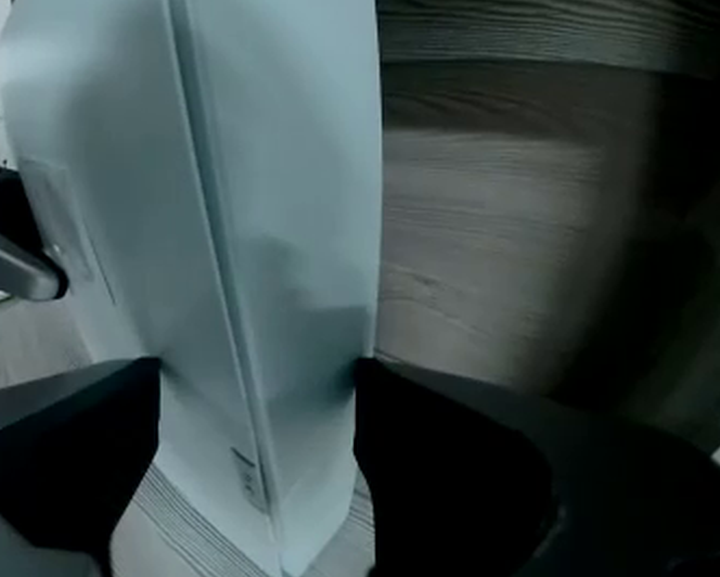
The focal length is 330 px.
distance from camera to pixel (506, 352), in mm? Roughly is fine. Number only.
298
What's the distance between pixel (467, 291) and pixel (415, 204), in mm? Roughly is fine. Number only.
83
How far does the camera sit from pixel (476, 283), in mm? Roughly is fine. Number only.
275
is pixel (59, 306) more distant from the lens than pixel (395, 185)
Yes
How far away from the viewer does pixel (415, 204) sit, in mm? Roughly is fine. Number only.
260
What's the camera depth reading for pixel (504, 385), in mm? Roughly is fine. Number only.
317
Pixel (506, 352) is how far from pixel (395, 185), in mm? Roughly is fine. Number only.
171
